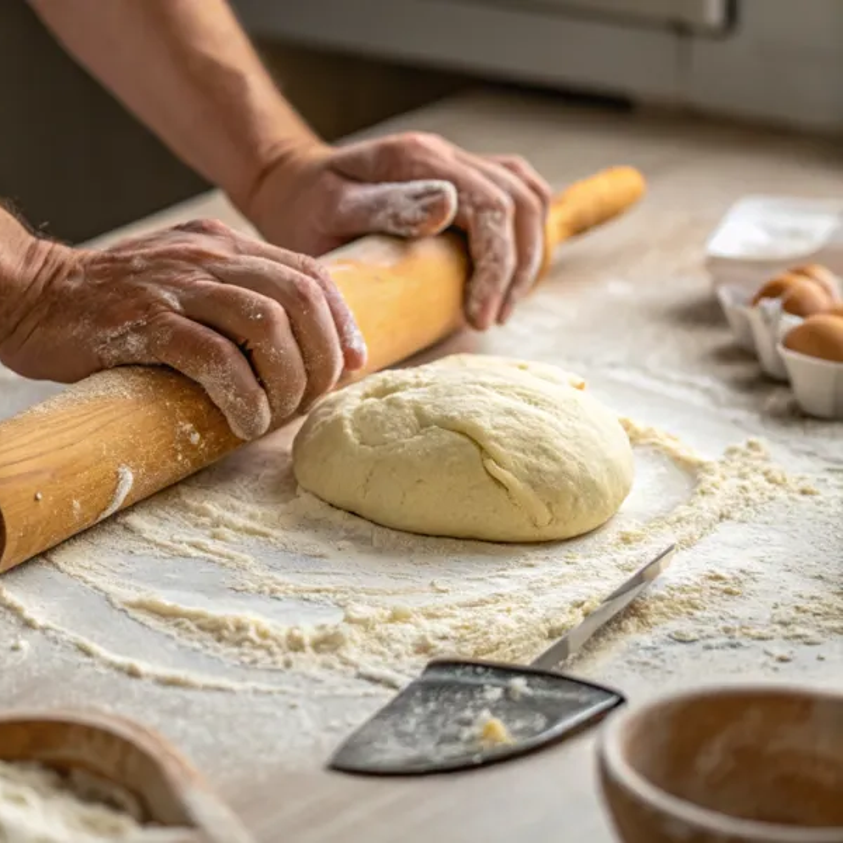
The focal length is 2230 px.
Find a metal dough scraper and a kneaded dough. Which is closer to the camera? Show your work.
Metal dough scraper: at (489, 706), depth ~ 96.0 cm
Kneaded dough: at (469, 450), depth ~ 112.6 cm
Comparison: 96.0 < 112.6
Closer: metal dough scraper
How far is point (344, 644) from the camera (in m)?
1.028
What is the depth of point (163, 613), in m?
1.060
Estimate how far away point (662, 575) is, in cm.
108.6
